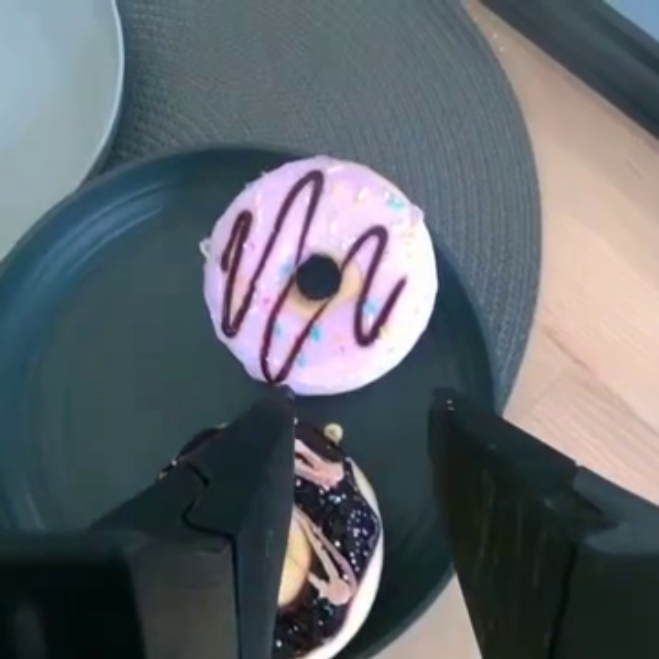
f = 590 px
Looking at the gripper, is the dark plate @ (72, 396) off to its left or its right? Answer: Left.
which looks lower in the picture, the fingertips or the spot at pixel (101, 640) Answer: The spot at pixel (101, 640) is lower in the picture.
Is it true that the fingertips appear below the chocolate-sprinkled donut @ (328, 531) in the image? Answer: No.
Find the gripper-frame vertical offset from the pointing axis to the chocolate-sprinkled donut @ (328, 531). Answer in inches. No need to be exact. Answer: It's 3 inches down in the gripper's frame.
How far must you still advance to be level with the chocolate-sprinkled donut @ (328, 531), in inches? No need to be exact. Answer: 2 inches.
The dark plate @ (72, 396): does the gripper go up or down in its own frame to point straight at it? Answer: It's down.
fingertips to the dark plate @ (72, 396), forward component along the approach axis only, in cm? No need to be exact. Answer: 11 centimetres from the fingertips.
